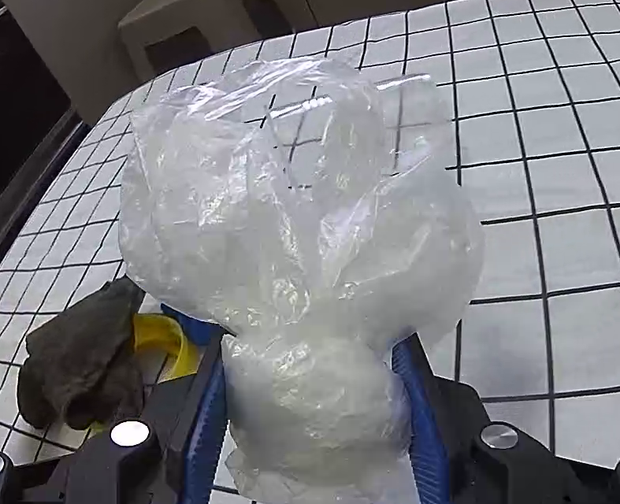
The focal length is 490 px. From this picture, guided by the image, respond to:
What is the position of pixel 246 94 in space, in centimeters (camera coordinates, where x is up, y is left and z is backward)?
(4.3, 1.7, -12.8)

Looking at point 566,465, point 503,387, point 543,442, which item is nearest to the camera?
point 566,465

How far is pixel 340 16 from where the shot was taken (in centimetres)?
111.0

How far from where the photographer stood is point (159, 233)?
114mm

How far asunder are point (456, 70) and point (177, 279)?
11.69 inches

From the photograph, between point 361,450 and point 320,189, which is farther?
point 320,189

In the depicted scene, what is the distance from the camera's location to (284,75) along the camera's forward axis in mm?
134

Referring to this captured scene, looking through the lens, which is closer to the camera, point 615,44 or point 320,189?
point 320,189

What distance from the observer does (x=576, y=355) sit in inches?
6.78

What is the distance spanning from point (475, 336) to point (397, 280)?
0.360 feet

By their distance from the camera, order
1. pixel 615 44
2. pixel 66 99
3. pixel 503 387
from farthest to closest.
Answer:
pixel 66 99
pixel 615 44
pixel 503 387

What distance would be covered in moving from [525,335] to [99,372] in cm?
20.0

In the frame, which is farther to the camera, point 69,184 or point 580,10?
point 69,184

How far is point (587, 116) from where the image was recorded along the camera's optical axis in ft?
0.83

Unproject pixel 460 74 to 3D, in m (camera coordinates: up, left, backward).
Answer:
(0.130, -0.111, -0.328)

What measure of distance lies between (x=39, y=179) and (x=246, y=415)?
84.9cm

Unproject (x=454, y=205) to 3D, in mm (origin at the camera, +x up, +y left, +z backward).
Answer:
(11, -34, -111)

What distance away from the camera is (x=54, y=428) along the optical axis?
25.3 centimetres

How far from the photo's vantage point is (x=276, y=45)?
1.533 feet

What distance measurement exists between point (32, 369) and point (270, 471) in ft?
0.64

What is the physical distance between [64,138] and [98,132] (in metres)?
0.39

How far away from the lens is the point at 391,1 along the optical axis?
104.3 cm

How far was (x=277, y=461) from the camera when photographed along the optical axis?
0.10 meters
